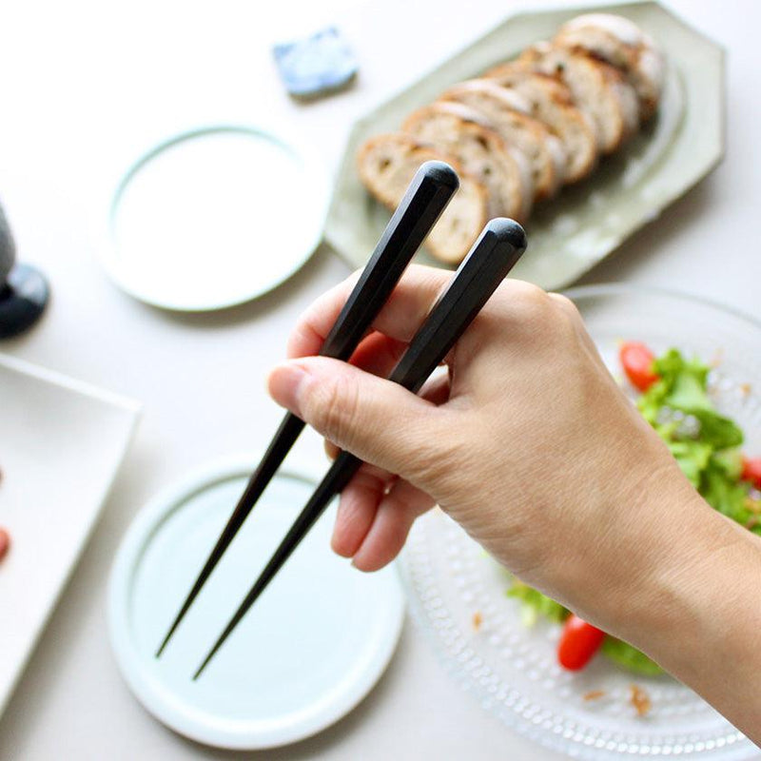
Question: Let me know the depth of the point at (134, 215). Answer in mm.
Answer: 866 millimeters

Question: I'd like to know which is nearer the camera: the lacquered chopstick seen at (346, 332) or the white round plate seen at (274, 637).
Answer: the lacquered chopstick

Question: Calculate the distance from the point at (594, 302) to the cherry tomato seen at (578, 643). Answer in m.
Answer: 0.203 meters

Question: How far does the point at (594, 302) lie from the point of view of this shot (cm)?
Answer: 79.6 centimeters

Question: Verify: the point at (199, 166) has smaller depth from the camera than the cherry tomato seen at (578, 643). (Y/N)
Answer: N

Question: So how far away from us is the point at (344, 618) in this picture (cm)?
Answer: 71.9 centimeters

